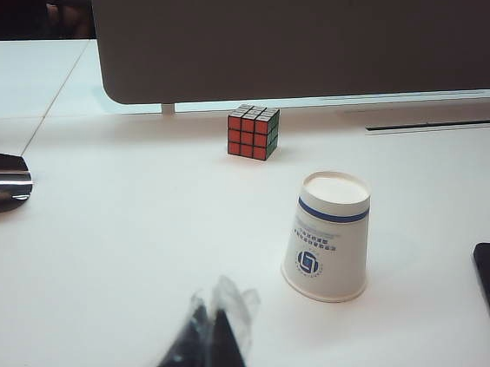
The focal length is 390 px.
How far do the fingertips need to slide left or right to match up with the cup?
Looks like 6.8 centimetres right.
How far does the camera sit from the cup?
Close to 29.1 centimetres.
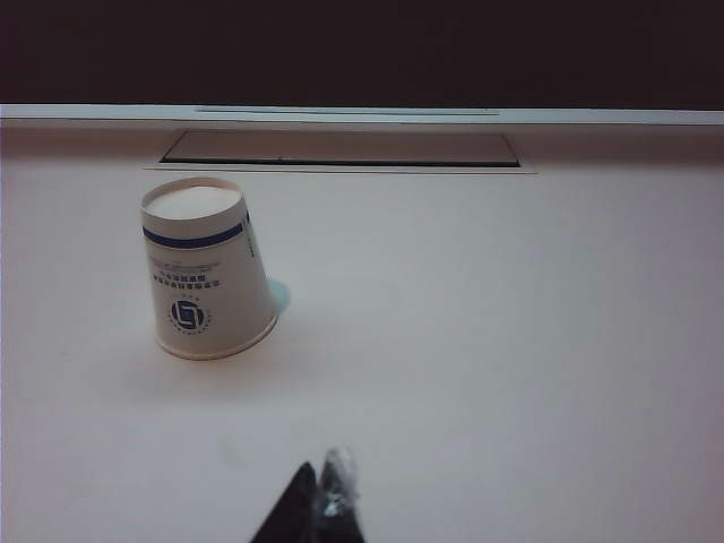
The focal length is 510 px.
How far do the fingertips need to slide left or right to match up with the cup?
Looks like 8.2 centimetres left.
How far does the camera sit from the cup?
Close to 27.7 centimetres.
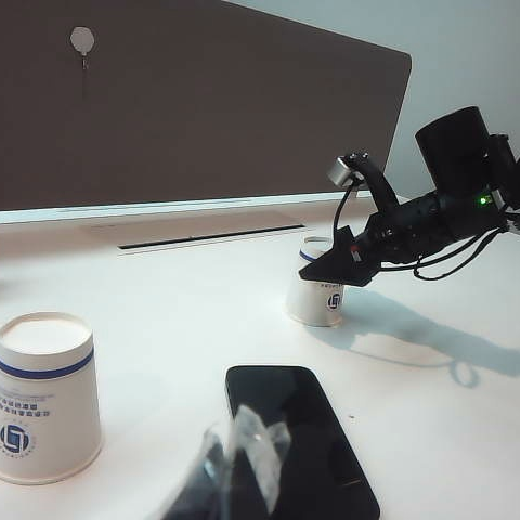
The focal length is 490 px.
How far do the fingertips need to slide left or right to match up with the black phone @ column 297, row 439?
Looks like 2.5 centimetres right.
How far does the camera sit from the black phone @ column 297, row 439?
Close to 35.8 centimetres.
